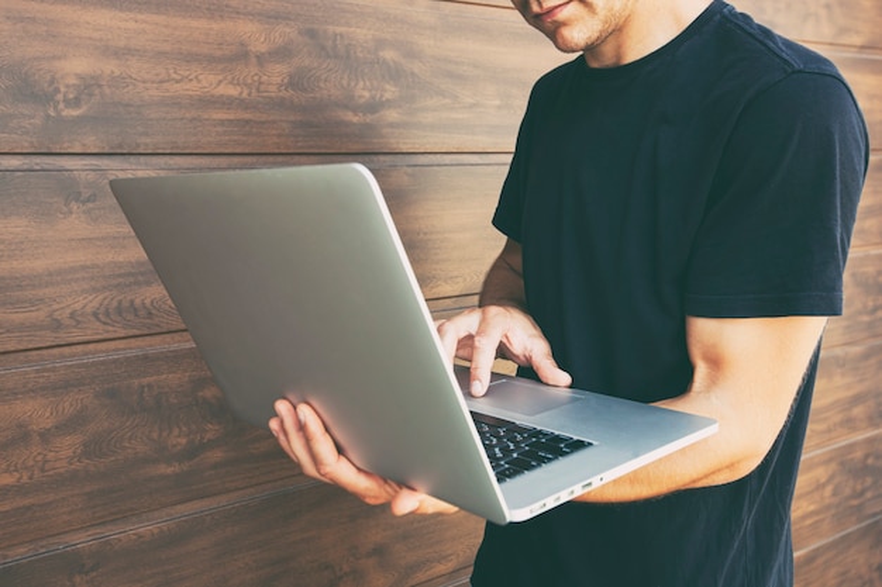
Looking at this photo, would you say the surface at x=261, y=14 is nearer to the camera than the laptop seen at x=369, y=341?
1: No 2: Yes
1
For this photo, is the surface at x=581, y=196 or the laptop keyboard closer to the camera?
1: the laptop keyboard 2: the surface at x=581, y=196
1
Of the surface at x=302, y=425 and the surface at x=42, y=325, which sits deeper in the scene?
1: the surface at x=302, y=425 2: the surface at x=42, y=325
2
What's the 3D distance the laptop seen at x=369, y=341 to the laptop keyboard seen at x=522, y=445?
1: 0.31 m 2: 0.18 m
2
